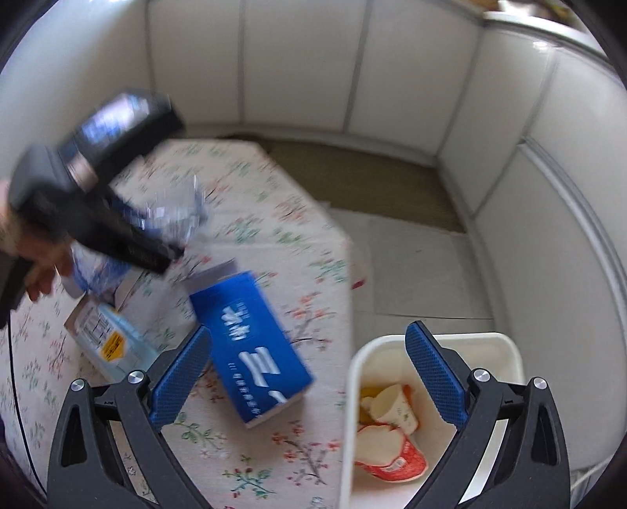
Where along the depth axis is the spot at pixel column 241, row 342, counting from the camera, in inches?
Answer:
It's about 6.0 inches away.
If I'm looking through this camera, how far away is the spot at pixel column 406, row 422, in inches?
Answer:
It's roughly 11.7 inches from the lens.
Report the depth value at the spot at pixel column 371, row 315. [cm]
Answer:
About 49.9 centimetres.
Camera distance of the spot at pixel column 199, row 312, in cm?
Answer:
It's roughly 16.2 centimetres from the lens.
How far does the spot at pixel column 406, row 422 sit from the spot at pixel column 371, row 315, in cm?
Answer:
It comes to 24.6 centimetres.
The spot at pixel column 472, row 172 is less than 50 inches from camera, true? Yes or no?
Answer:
Yes.
